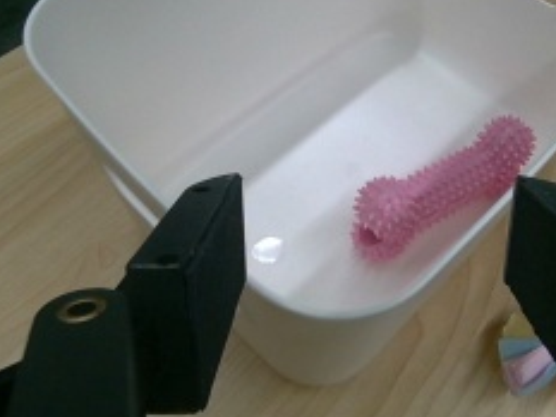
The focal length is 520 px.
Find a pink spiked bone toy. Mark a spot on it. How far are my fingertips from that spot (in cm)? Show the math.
Where the fingertips would meet: at (370, 219), depth: about 11.4 cm
Pink spiked bone toy: at (401, 204), depth: about 26.7 cm
Ahead = object depth - fingertip depth = 26.7 - 11.4 = 15.3 cm
Right of the fingertips: about 2.9 cm
Down from the fingertips: about 0.3 cm
Distance = sqrt(ahead^2 + right^2 + down^2) = sqrt(15.3^2 + 2.9^2 + 0.3^2) = 15.6 cm
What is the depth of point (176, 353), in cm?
7.2
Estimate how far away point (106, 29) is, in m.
0.23
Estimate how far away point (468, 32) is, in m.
0.36
